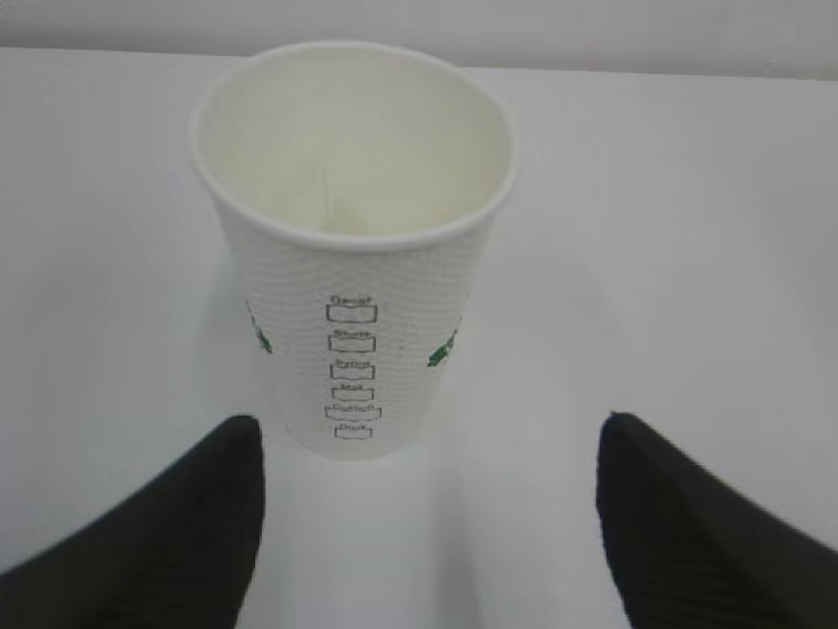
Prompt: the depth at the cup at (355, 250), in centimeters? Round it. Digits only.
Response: 13

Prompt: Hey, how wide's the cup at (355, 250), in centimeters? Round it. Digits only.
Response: 7

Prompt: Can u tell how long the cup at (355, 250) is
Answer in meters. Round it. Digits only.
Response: 0.11

